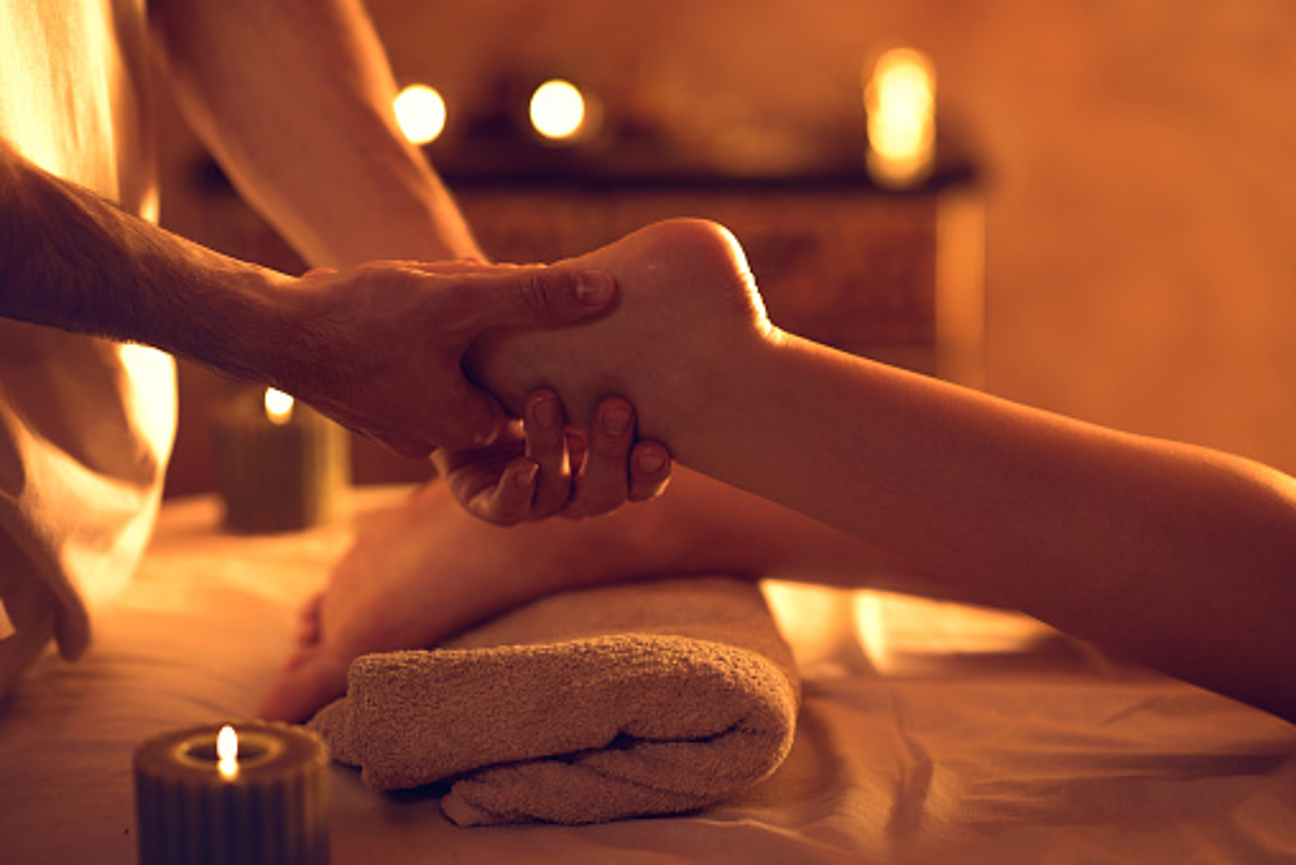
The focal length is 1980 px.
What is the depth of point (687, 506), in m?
1.29
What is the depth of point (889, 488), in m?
1.15
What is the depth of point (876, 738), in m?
1.16
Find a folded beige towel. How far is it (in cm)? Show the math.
Pixel: (582, 705)
Edge pixels: (327, 741), (797, 680)
Apparent size = √((797 - 327)² + (741 - 680)²) = 474 px
Real size ≈ 25.0 cm
Depth = focal length × real size / apparent size = 1980 × 25.0 / 474 = 104.4 cm
